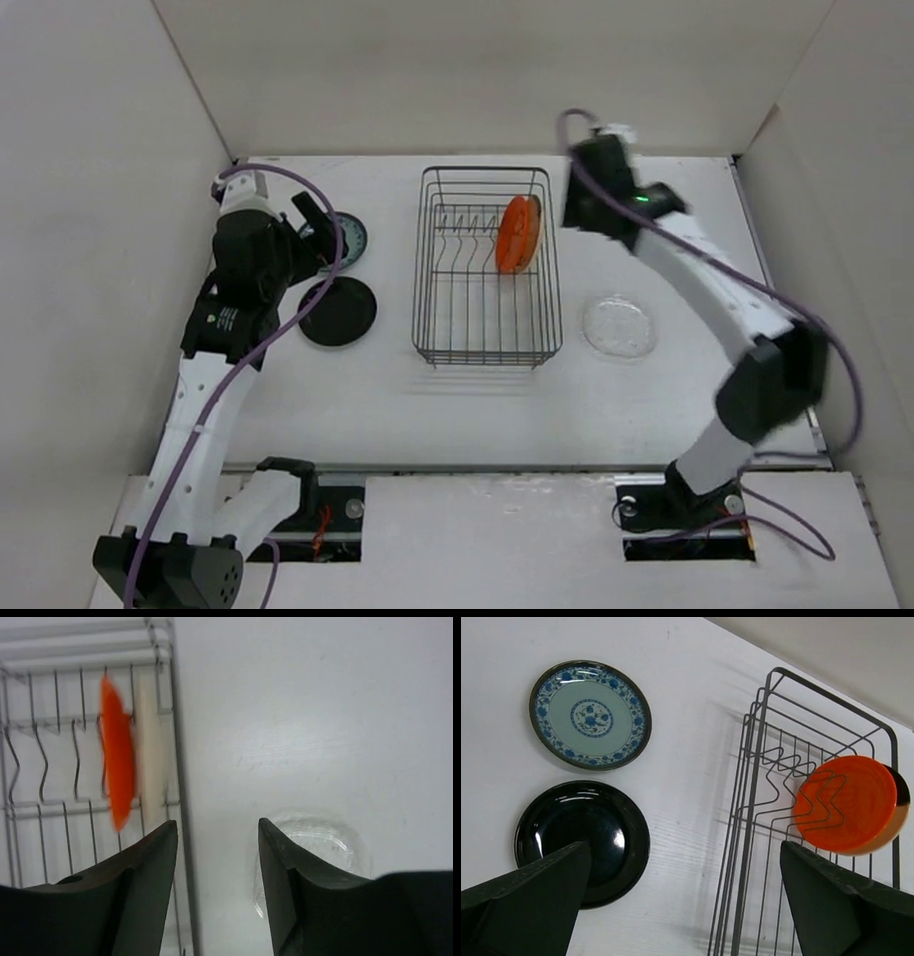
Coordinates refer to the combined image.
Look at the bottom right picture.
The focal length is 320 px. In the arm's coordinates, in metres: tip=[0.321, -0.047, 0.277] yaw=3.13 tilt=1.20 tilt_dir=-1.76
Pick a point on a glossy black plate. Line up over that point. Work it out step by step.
Glossy black plate: pixel (593, 818)
Spot straight below the gripper: (599, 881)
Offset right in the image ≈ -0.013 m
Offset up in the image ≈ 0.075 m
Image right, in the arm's axes = (cos(yaw), sin(yaw)) = (cos(3.13), sin(3.13)) = (-1.000, 0.012)
Image up, in the arm's axes = (-sin(yaw), cos(yaw)) = (-0.012, -1.000)
Move = offset right × image right + offset up × image up = -0.013 × (-1.000, 0.012) + 0.075 × (-0.012, -1.000) = (0.012, -0.075) m
Goal = tip + move = (0.321, -0.047) + (0.012, -0.075) = (0.333, -0.122) m
Length of the move = √(0.012² + (-0.075)²) = 0.076 m
Lined up before moving (within 0.02 m)? 0.076 ≥ 0.02, so no
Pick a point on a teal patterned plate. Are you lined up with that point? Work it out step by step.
Teal patterned plate: pixel (590, 714)
Spot straight below the gripper: (599, 881)
Offset right in the image ≈ -0.028 m
Offset up in the image ≈ 0.212 m
Image right, in the arm's axes = (cos(yaw), sin(yaw)) = (cos(3.13), sin(3.13)) = (-1.000, 0.012)
Image up, in the arm's axes = (-sin(yaw), cos(yaw)) = (-0.012, -1.000)
Move = offset right × image right + offset up × image up = -0.028 × (-1.000, 0.012) + 0.212 × (-0.012, -1.000) = (0.025, -0.212) m
Goal = tip + move = (0.321, -0.047) + (0.025, -0.212) = (0.346, -0.259) m
Length of the move = √(0.025² + (-0.212)²) = 0.213 m
Lined up (within 0.02 m)? 0.213 ≥ 0.02, so no
